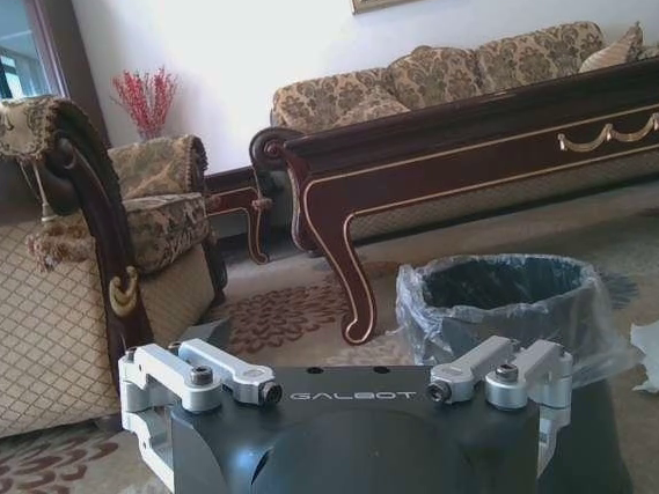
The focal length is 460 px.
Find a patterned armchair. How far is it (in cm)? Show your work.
Pixel: (49, 296)
Edges: (83, 115), (83, 419)
Size in the image = 419 - 115 = 304 px
Physical size: about 58.3 cm
Distance from the camera = focal length * physical size / size in the image = 460 * 58.3 / 304 = 88.2 cm
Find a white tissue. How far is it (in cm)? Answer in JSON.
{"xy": [658, 338], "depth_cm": 66.7}
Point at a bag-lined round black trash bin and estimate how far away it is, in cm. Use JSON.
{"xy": [470, 309], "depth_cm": 45.1}
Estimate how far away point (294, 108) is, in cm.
270.7
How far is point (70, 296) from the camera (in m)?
0.857
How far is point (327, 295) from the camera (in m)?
1.538
